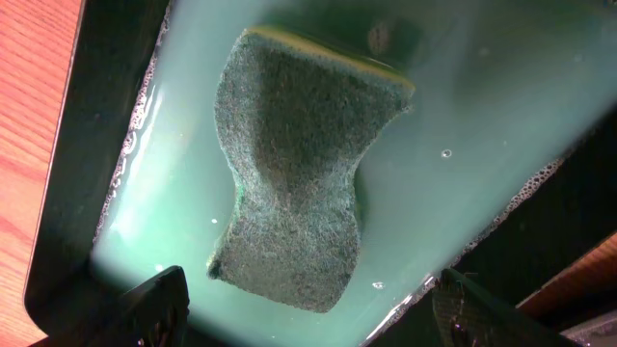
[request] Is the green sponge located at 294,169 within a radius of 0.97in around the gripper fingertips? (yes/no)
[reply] no
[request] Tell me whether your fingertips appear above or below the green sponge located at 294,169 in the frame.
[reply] below
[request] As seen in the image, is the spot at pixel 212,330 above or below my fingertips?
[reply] below
